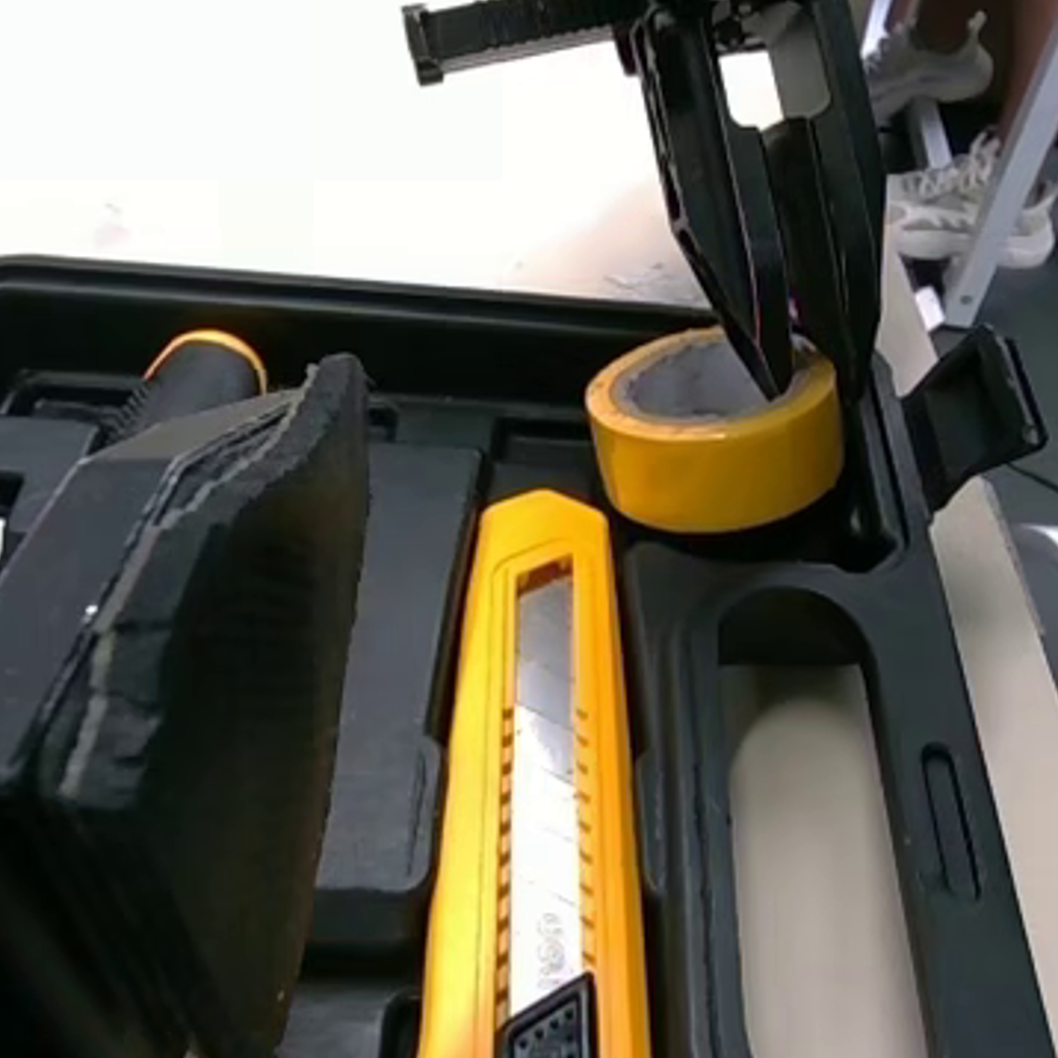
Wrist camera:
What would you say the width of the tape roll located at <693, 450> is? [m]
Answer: Approximately 0.045 metres.
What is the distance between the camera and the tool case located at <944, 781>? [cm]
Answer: It's 17.8 centimetres away.
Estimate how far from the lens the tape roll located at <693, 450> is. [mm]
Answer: Depth: 205 millimetres.
